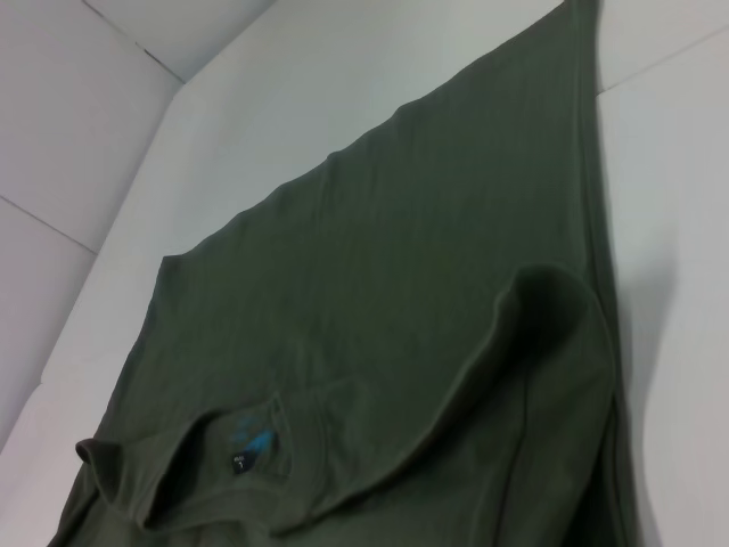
Query: What's the depth to the point at 41,81 (centimetres)?
Result: approximately 106.5 cm
Query: Give me the direct distance from the point at 214,272 to the point at 41,81. I need it in centimetres.
Result: approximately 60.9 cm
Query: Judging from the image, how far is the point at 257,476 from the point at 43,178 (centimetres)?
Result: approximately 77.4 cm
Query: What depth would a depth sensor at the camera report for the point at 239,466 (centimetres)?
Result: approximately 45.3 cm
Query: What's the depth to the point at 257,476 (centimetres)?
Result: approximately 43.3 cm
Query: Quick one: depth of the point at 681,509 (centimetres)?
Result: approximately 24.1 cm
Query: Can you tell how far the point at 214,272 is from the camera (centimetres)?
Result: approximately 66.5 cm
Query: Work out how far the point at 55,103 is from the camera's viewpoint. I need it in centimetres.
Result: approximately 107.3 cm
